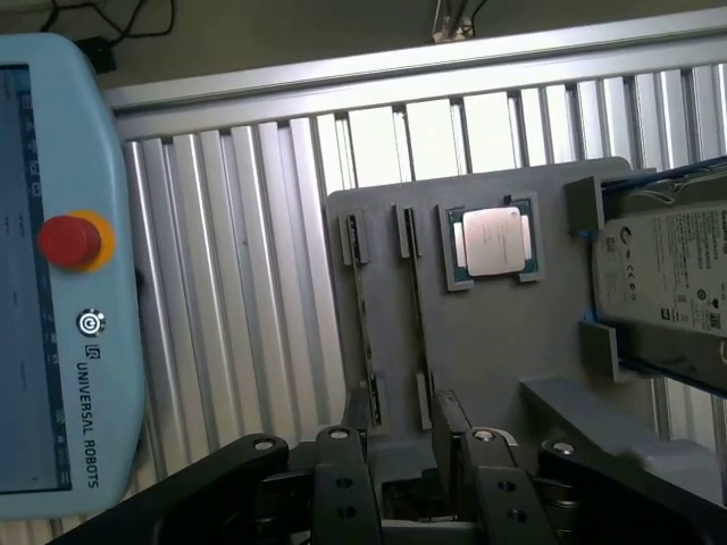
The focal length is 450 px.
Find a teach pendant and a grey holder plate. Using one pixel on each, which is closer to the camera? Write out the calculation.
Teach pendant: pixel (56, 274), depth ≈ 26.7 cm
Grey holder plate: pixel (489, 341), depth ≈ 30.4 cm
Compare the depths: 26.7 < 30.4
Closer to the camera: teach pendant
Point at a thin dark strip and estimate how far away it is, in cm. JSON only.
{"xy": [364, 328], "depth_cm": 30.0}
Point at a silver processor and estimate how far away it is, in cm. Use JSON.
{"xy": [495, 242], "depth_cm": 28.7}
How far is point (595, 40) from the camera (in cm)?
30.1
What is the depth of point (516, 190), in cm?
30.0
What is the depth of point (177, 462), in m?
0.312
